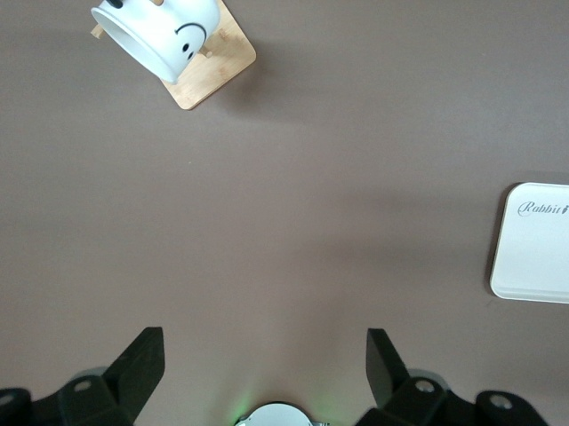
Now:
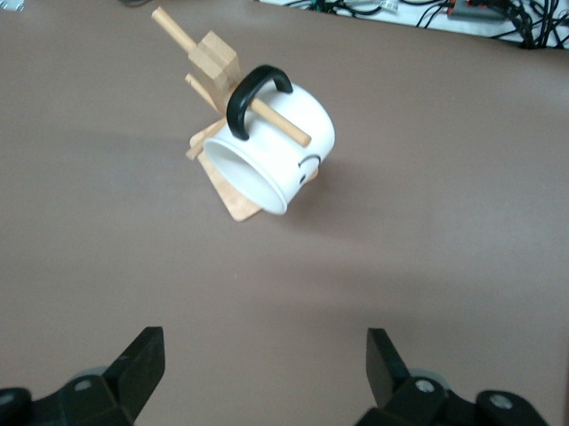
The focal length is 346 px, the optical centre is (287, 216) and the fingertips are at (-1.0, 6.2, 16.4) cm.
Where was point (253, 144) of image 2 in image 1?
[128, 11]
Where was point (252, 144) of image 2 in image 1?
[127, 11]
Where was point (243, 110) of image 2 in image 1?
out of view
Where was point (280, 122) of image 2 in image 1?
out of view
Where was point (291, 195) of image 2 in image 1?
[179, 62]
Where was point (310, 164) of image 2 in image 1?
[192, 33]
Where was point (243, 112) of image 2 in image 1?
out of view
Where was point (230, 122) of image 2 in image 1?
out of view
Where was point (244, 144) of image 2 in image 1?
[119, 12]
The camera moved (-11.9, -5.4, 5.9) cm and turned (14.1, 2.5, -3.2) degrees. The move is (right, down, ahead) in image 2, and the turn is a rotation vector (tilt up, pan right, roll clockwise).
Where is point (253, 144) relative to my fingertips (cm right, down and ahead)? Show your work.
Same point in image 1: (128, 11)
Lens distortion: small
Without the rotation = (128, 11) rotated by (-14.1, -2.5, 3.2) degrees = (136, 103)
Shift in x = 136 - 253 = -117 px
Pixels from centre = 136 - 287 = -151 px
Depth = (focal length * move right - pixels from centre * move ahead) / shift = (346 * (-11.9) - (-151) * 5.9) / (-117) = (-4117.4 - (-890.9)) / (-117) = -3226.5 / (-117) = 27.6 cm
Right of the camera = (x - centre x) * depth / focal length = (253 - 287) * 27.6 / 346 = -2.7 cm
Down from the camera = (y - centre y) * depth / focal length = (144 - 216) * 27.6 / 346 = -5.7 cm
From the fingertips = (right, down, depth) - fingertips = (-2.7, -5.7, 27.6) - (-1.0, 6.2, 16.4) = (-1.7, -11.9, 11.2) cm
Between the fingers? no
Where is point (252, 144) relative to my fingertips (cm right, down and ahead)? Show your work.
Same point in image 1: (127, 11)
Lens distortion: small
Without the rotation = (127, 11) rotated by (-14.1, -2.5, 3.2) degrees = (135, 103)
Shift in x = 135 - 252 = -117 px
Pixels from centre = 135 - 287 = -152 px
Depth = (focal length * move right - pixels from centre * move ahead) / shift = (346 * (-11.9) - (-152) * 5.9) / (-117) = (-4117.4 - (-896.8)) / (-117) = -3220.6 / (-117) = 27.5 cm
Right of the camera = (x - centre x) * depth / focal length = (252 - 287) * 27.5 / 346 = -2.8 cm
Down from the camera = (y - centre y) * depth / focal length = (144 - 216) * 27.5 / 346 = -5.7 cm
From the fingertips = (right, down, depth) - fingertips = (-2.8, -5.7, 27.5) - (-1.0, 6.2, 16.4) = (-1.8, -11.9, 11.1) cm
Between the fingers? no
